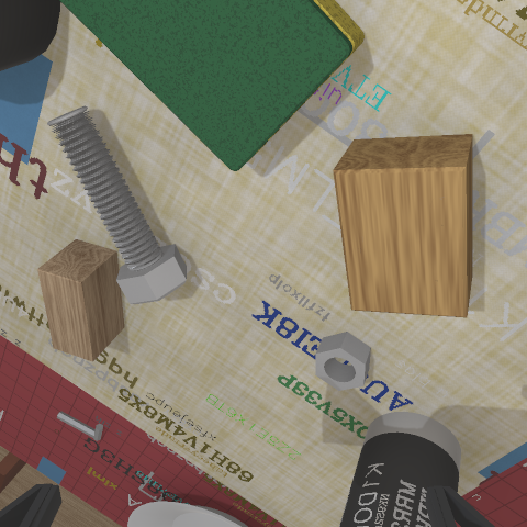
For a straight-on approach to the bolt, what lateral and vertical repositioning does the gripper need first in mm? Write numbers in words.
left seventy-one millimetres; up thirteen millimetres
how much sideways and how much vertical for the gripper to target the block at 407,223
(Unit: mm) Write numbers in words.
right fifty-three millimetres; up twenty-nine millimetres
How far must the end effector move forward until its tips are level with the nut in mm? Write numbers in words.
one hundred fifty-seven millimetres
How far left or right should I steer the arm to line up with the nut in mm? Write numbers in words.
right thirty-six millimetres
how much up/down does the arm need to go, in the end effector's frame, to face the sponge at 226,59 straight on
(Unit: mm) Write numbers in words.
up eighty-four millimetres
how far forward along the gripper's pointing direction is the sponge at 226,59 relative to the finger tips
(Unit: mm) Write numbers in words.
one hundred twenty-four millimetres
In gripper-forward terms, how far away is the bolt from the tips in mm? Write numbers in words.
one hundred sixty-two millimetres
